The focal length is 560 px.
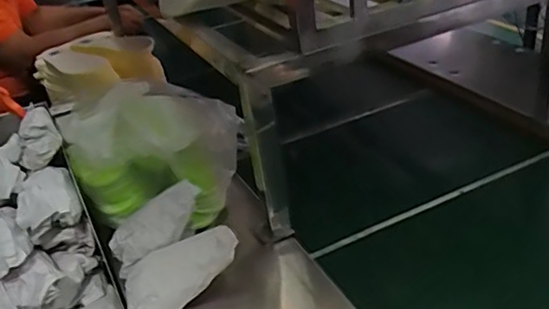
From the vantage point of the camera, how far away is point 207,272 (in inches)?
26.80

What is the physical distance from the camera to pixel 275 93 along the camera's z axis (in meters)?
1.001

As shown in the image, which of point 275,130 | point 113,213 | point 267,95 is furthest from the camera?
point 275,130

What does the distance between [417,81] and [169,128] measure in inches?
21.22

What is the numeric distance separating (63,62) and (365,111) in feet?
2.264

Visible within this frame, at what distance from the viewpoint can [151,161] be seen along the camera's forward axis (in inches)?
31.40

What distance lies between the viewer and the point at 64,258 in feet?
2.393

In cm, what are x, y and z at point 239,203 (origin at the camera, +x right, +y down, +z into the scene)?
(-5.6, 7.9, 89.6)

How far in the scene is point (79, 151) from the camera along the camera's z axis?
30.54 inches

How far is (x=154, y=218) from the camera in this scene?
0.721 m

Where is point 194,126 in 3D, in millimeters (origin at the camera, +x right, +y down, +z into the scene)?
(-118, -41, 822)

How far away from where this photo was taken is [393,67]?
3.500 ft

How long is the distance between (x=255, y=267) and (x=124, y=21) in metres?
0.980

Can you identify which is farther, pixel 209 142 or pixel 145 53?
pixel 145 53

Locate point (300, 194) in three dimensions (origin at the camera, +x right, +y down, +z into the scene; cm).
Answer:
(5.4, 8.4, 118.4)

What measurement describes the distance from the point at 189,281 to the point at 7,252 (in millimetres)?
206

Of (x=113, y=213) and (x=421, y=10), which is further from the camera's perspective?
(x=113, y=213)

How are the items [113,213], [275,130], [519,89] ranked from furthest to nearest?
[519,89] > [275,130] > [113,213]

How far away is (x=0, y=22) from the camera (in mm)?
1551

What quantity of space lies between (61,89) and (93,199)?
1.562 feet

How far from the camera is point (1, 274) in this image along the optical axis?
631mm

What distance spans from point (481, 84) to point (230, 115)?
0.758m

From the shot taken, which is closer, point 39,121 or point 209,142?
point 39,121
